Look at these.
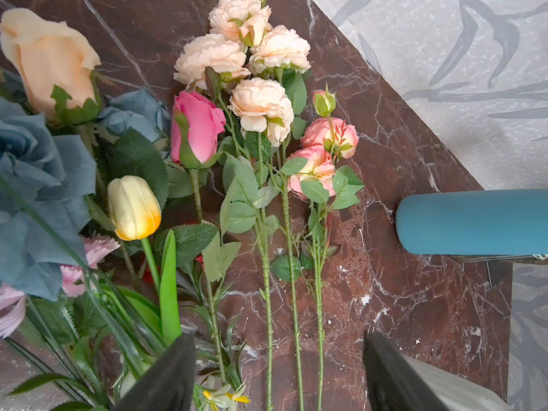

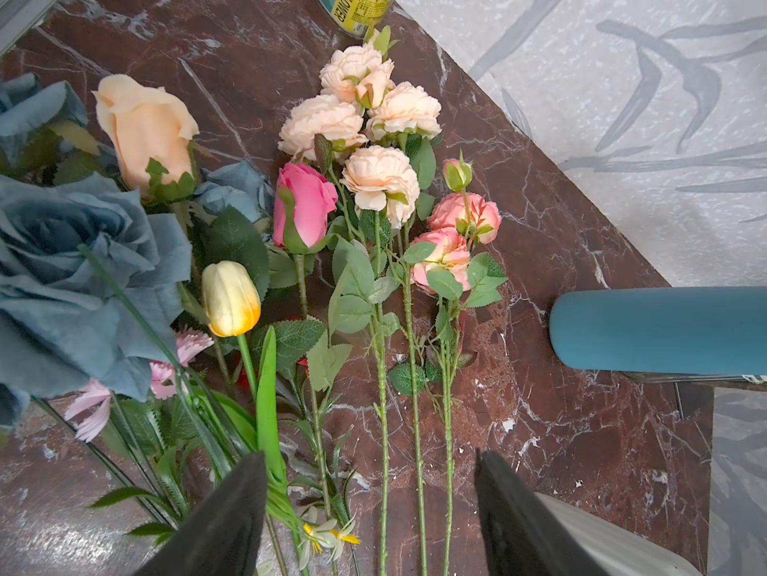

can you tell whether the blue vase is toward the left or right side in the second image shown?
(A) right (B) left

(A)

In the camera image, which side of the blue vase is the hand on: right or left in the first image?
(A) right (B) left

(B)

